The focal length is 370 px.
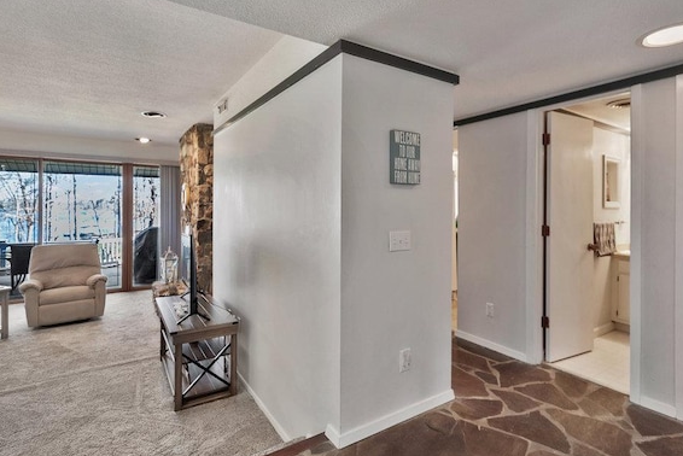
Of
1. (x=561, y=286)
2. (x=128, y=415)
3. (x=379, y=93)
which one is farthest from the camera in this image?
(x=561, y=286)

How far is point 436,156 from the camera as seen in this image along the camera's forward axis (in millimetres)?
2341

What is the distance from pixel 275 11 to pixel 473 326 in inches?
124

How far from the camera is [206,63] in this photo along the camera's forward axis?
2.82 metres

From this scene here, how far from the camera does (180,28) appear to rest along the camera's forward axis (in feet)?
7.43

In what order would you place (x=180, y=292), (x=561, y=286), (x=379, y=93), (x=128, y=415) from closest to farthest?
(x=379, y=93) → (x=128, y=415) → (x=561, y=286) → (x=180, y=292)

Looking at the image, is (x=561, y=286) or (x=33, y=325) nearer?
(x=561, y=286)

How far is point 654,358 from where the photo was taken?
93.9 inches

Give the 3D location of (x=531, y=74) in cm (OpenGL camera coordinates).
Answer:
(127, 103, -242)

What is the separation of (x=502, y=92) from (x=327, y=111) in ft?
5.20

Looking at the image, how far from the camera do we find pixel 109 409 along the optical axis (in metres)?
2.73

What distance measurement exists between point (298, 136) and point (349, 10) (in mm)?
855

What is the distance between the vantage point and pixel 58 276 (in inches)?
190

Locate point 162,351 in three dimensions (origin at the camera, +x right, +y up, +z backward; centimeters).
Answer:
(-173, -119, -356)

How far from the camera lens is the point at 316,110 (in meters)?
2.10

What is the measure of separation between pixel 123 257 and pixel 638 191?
279 inches

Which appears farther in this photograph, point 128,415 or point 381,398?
point 128,415

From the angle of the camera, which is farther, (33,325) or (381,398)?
(33,325)

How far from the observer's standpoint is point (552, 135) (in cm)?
302

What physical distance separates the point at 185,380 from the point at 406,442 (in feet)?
6.45

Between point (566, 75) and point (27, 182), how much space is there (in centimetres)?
722

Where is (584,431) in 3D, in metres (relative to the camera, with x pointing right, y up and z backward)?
(1.40, -1.17, -2.14)

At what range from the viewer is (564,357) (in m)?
3.19
